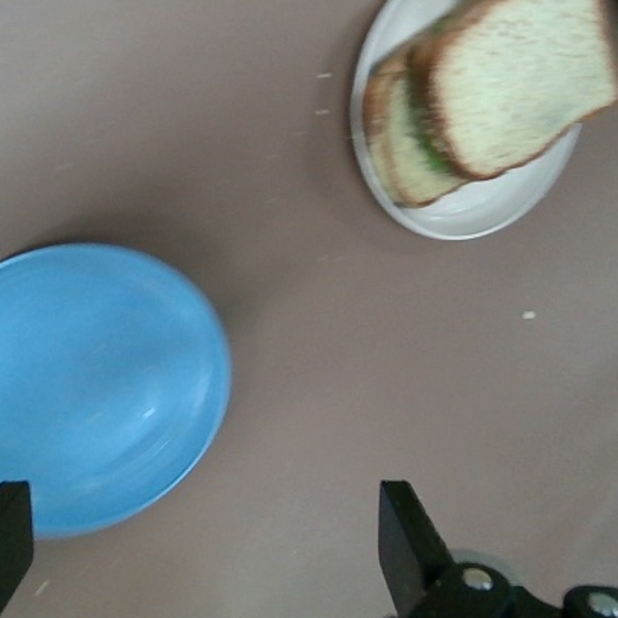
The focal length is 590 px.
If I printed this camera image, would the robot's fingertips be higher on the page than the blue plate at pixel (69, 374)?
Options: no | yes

no

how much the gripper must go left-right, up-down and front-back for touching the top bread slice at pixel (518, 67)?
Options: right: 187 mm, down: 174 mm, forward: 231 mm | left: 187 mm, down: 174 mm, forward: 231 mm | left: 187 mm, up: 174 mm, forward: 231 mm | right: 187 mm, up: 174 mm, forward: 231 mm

right: 187 mm, up: 174 mm, forward: 231 mm

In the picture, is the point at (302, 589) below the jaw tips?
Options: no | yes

yes

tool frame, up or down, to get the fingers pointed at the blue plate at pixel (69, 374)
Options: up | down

down

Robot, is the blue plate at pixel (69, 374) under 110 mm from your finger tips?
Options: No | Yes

No

